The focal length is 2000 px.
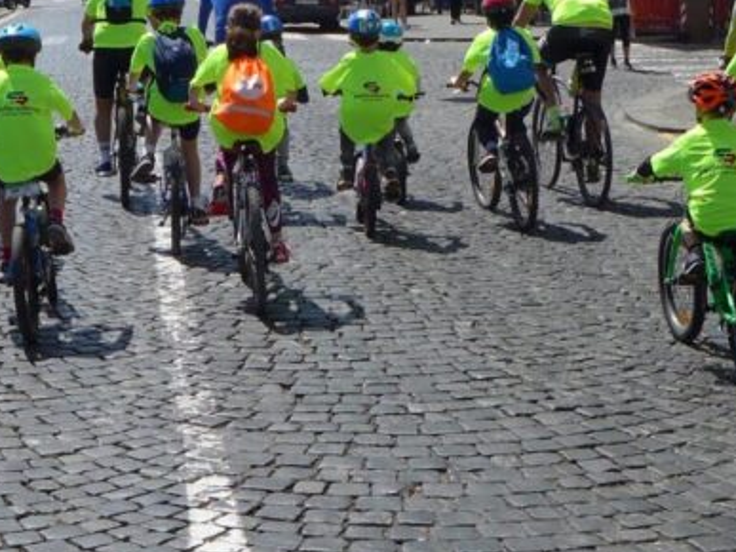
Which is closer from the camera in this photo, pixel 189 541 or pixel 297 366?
pixel 189 541

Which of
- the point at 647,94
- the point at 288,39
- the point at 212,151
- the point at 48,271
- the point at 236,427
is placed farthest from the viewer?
the point at 288,39

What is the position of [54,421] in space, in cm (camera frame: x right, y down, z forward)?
(-123, 57, 790)

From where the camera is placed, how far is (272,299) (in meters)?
10.5

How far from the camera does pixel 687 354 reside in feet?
29.8

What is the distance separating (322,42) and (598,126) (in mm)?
23294

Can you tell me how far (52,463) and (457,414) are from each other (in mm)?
1665

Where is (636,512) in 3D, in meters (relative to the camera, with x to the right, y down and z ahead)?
(0.88, 0.78, 6.56)

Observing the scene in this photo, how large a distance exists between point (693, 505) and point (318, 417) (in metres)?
1.83

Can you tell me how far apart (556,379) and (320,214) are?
5.45 meters

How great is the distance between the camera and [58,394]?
837cm

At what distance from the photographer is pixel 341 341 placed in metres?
9.48

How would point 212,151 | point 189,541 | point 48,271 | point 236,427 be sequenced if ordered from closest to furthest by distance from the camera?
1. point 189,541
2. point 236,427
3. point 48,271
4. point 212,151

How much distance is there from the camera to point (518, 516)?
654 cm

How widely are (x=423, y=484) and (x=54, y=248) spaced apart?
3.45m

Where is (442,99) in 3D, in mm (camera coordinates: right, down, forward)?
(862, -2037, 23149)

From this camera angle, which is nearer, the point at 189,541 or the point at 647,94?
the point at 189,541

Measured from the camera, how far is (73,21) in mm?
49692

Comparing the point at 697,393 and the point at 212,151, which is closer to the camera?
the point at 697,393

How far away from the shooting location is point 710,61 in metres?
31.0

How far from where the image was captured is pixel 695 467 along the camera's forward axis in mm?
7131

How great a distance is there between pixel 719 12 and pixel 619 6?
11.6m

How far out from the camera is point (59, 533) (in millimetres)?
6402
